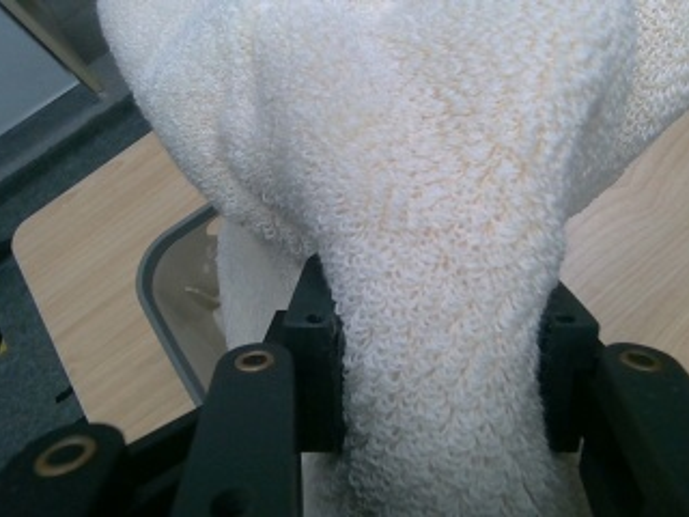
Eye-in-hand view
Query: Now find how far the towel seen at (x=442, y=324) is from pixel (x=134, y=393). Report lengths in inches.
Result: 15
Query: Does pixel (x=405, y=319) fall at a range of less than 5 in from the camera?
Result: Yes.
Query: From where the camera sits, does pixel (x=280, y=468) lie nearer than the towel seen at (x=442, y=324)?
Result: Yes.
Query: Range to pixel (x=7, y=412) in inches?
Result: 42
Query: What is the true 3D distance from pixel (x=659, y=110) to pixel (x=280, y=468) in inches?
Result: 4
